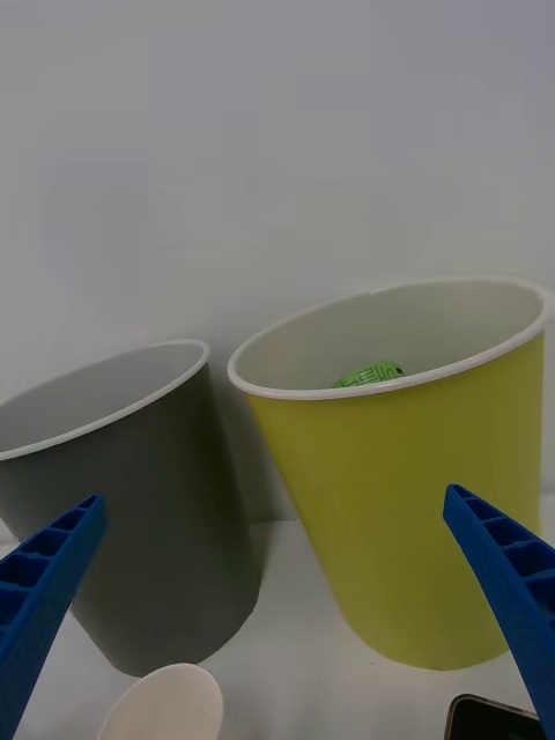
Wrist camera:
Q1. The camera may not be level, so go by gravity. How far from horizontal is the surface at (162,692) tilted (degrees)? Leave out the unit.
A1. 75

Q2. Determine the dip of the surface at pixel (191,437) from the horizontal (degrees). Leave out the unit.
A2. 82

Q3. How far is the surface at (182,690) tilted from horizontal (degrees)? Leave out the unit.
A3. 77

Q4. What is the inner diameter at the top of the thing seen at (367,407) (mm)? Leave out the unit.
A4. 191

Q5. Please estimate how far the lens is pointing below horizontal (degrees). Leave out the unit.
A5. 18

